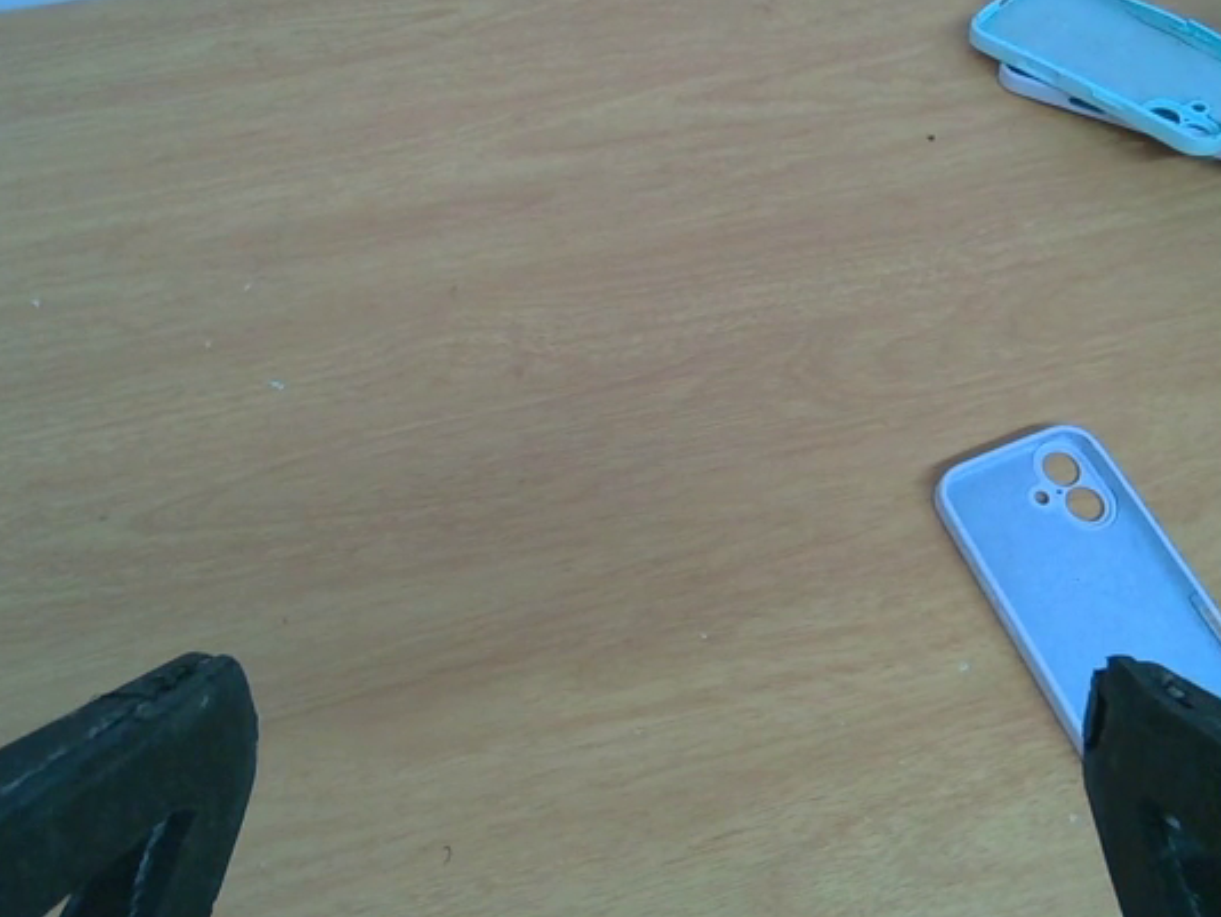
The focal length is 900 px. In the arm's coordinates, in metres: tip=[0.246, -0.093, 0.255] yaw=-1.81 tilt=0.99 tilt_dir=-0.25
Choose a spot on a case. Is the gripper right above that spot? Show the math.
Case: pixel (1084, 586)
Going straight down, the gripper lands at: (654, 857)
Offset right in the picture ≈ 0.169 m
Offset up in the picture ≈ 0.098 m
Picture right, in the arm's axes = (cos(yaw), sin(yaw)) = (cos(-1.81), sin(-1.81)) = (-0.237, -0.972)
Picture up, in the arm's axes = (-sin(yaw), cos(yaw)) = (0.972, -0.237)
Move = offset right * picture right + offset up * picture up = 0.169 * (-0.237, -0.972) + 0.098 * (0.972, -0.237) = (0.055, -0.187) m
Target = tip + move = (0.246, -0.093) + (0.055, -0.187) = (0.301, -0.280) m
Length of the move = sqrt(0.055^2 + (-0.187)^2) = 0.195 m
Lined up (within 0.02 m)? 0.195 >= 0.02, so no
